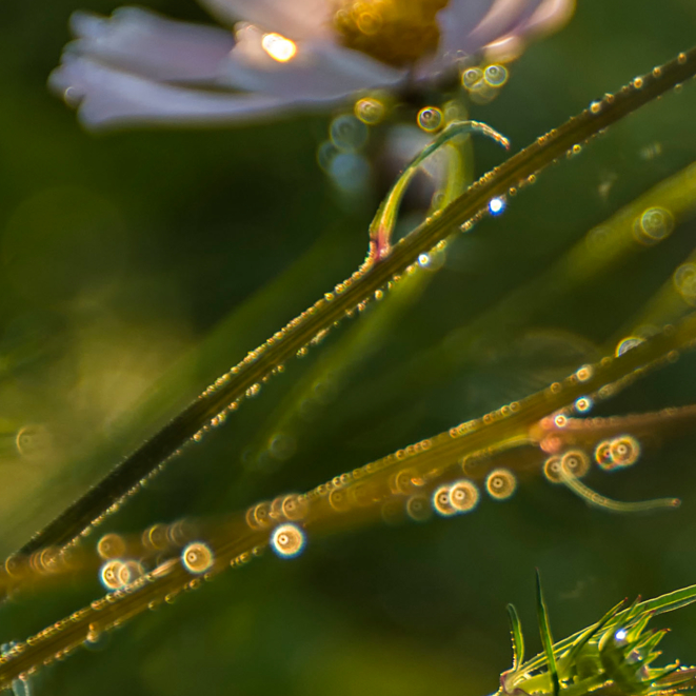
The distance from the camera to the white flower petal located at (x=155, y=98) is 0.329 m.
